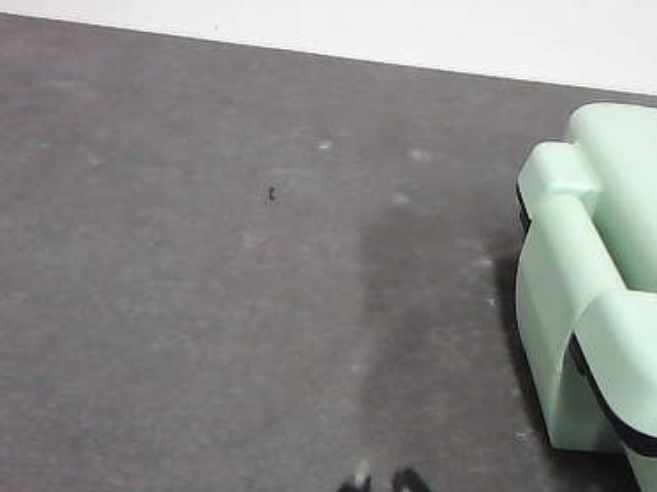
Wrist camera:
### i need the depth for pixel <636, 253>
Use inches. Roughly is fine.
Approximately 11 inches.

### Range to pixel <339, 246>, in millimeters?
Approximately 421 millimeters.

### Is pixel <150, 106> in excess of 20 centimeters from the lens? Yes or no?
Yes.

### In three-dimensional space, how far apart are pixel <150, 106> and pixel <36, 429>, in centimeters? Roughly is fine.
Approximately 31 centimeters.

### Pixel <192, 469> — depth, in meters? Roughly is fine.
Approximately 0.28 meters.

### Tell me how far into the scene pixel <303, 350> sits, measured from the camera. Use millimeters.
Approximately 341 millimeters.

